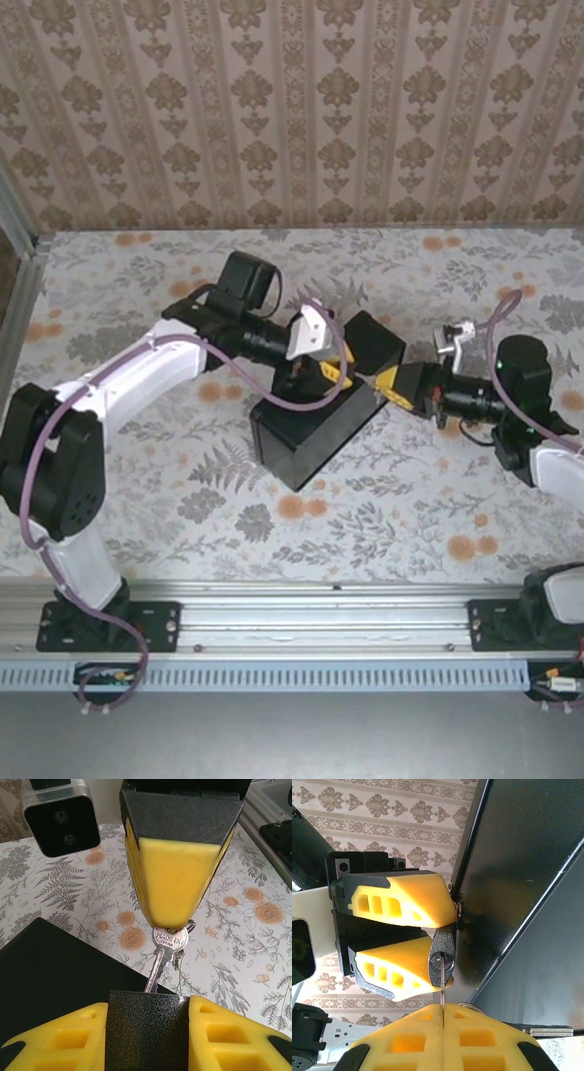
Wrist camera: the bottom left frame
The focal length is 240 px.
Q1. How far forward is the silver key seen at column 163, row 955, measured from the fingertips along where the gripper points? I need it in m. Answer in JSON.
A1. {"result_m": 0.019}

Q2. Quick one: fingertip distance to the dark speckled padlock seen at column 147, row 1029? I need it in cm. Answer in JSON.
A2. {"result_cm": 1.2}

